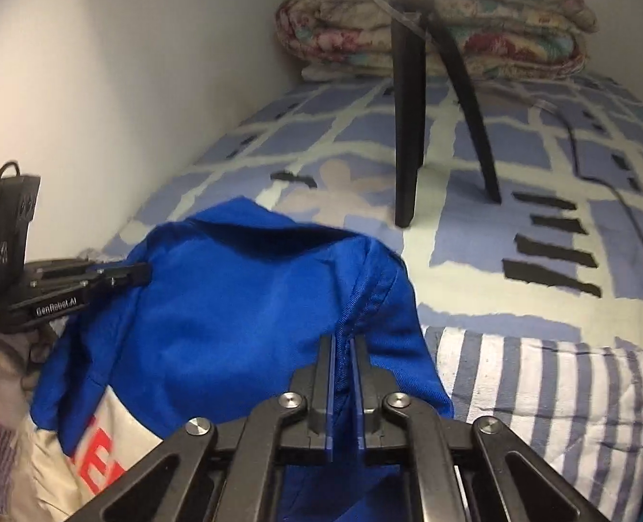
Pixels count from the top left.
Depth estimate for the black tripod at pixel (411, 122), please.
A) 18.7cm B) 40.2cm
A) 18.7cm

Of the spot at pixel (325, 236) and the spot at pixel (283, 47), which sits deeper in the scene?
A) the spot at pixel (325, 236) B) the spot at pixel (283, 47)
B) the spot at pixel (283, 47)

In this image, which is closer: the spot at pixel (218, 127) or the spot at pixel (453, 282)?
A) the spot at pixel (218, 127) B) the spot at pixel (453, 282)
B) the spot at pixel (453, 282)

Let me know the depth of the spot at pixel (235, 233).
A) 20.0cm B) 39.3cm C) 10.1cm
A) 20.0cm

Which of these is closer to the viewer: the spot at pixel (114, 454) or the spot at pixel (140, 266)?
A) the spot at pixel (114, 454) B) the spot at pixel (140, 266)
A) the spot at pixel (114, 454)

